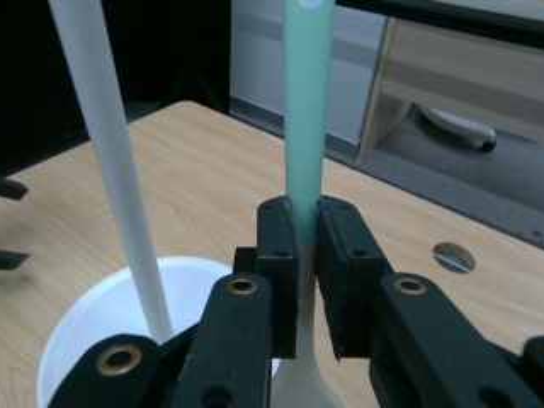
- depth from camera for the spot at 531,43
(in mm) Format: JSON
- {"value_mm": 887}
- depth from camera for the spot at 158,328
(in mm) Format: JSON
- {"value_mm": 295}
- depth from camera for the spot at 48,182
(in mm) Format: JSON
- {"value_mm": 515}
